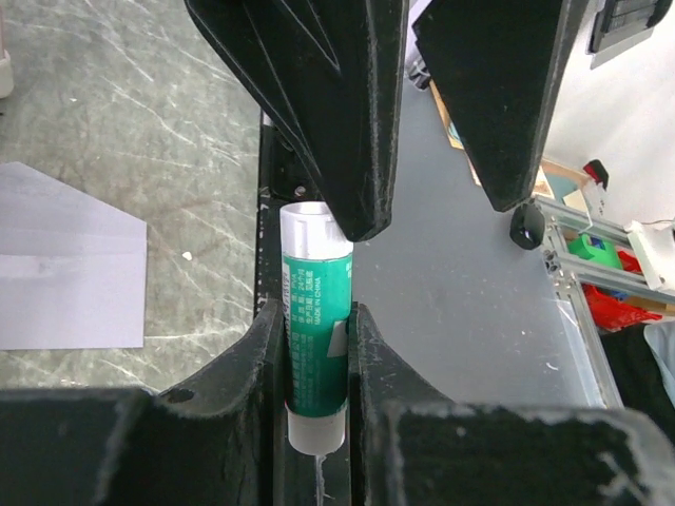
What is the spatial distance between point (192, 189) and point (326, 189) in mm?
439

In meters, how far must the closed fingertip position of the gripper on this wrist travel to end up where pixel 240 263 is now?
0.36

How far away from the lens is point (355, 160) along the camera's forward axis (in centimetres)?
10.2

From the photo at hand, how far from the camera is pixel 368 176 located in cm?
10.1

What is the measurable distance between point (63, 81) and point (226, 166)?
7.68 inches

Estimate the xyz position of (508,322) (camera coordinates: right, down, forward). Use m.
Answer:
(0.249, 0.100, 0.657)

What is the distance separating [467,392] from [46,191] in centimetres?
50.2

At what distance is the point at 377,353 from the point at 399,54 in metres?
0.06

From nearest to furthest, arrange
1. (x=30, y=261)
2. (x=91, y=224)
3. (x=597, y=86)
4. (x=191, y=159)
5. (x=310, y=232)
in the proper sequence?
(x=310, y=232) → (x=30, y=261) → (x=91, y=224) → (x=191, y=159) → (x=597, y=86)

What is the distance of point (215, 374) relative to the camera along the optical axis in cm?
8.6

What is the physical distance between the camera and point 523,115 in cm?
13.3

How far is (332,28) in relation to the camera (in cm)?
9.5

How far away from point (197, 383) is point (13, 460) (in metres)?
0.05

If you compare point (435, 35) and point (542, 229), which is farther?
point (542, 229)

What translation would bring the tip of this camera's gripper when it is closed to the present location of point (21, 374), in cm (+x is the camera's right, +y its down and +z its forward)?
(-24.6, 7.8, 21.1)

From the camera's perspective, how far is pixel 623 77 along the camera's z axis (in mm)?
1196

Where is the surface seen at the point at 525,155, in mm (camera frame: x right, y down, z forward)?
(56, -29, 135)

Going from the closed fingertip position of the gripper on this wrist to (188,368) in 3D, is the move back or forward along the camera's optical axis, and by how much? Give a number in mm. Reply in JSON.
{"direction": "forward", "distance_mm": 273}

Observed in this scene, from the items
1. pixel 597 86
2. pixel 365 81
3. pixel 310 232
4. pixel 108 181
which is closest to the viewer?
pixel 365 81

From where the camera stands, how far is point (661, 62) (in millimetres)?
1176

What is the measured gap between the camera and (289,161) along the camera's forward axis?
595 millimetres

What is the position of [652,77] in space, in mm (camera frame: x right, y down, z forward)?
(854, -476, 1214)

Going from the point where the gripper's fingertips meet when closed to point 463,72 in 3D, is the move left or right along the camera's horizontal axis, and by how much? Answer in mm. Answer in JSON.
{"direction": "right", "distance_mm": 45}

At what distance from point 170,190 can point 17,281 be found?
0.572 ft

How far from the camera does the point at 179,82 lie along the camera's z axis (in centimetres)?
58.3

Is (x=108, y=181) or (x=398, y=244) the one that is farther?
(x=398, y=244)

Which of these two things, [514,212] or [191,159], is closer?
[191,159]
